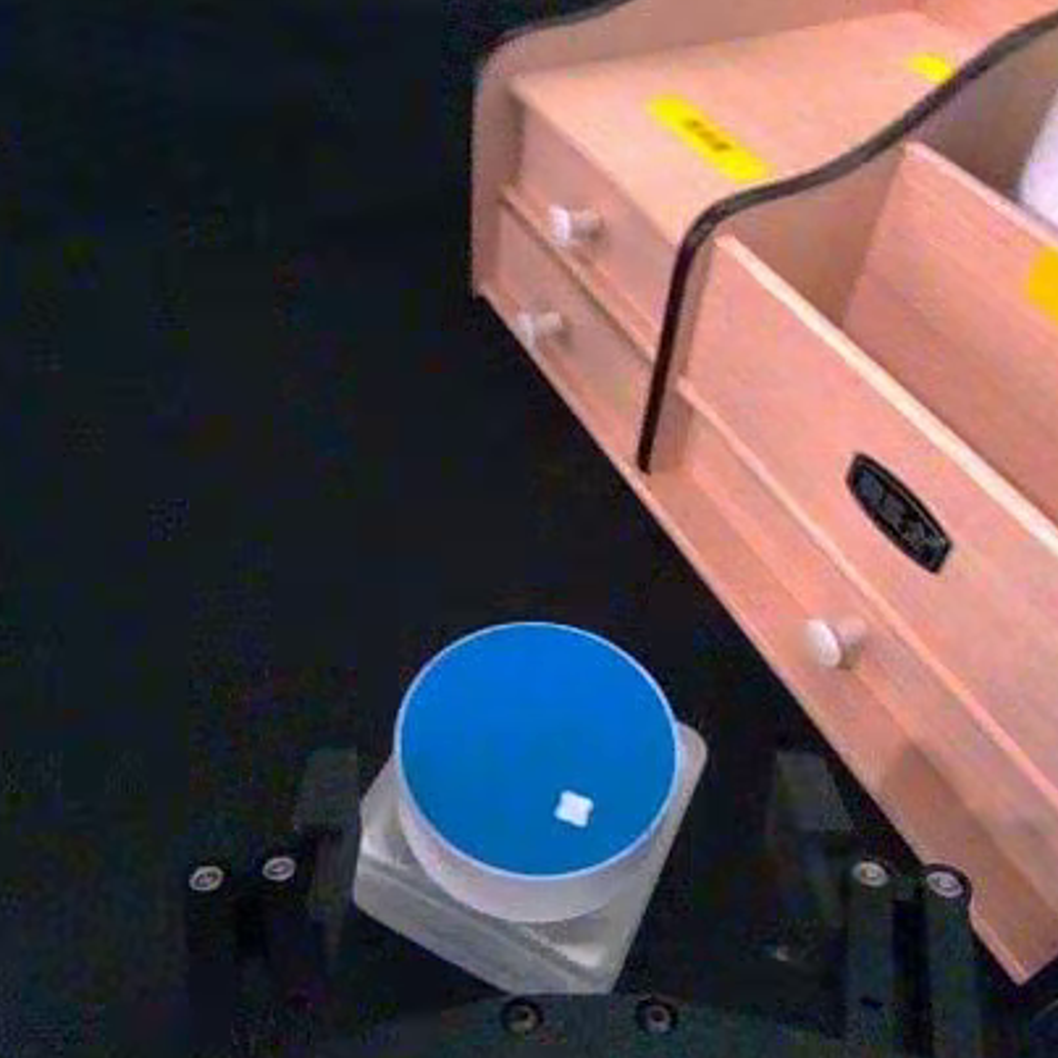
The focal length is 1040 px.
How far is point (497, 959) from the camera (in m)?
0.205
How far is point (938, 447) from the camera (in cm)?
20.7
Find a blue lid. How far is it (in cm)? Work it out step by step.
Position in the image: (534, 731)
Endpoints: (397, 749), (676, 749)
Size in the image = 676 - 397 = 279 px
Physical size ≈ 5.2 cm
Depth = focal length × physical size / size in the image = 1040 × 5.2 / 279 = 19.4 cm
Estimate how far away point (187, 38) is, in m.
0.520
